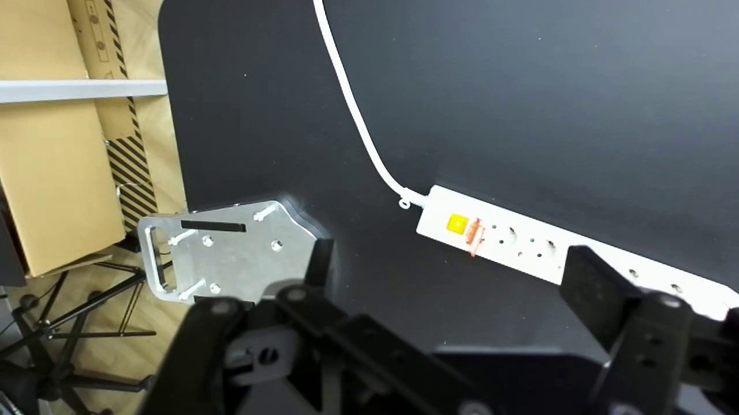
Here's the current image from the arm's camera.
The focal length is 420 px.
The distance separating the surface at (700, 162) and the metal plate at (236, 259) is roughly 53.0cm.
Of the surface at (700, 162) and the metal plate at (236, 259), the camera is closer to the surface at (700, 162).
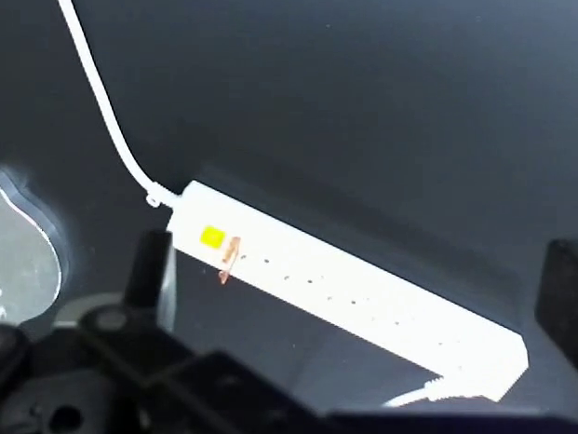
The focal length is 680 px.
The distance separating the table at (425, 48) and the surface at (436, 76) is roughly 2.3cm.
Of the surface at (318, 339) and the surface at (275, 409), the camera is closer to the surface at (275, 409).
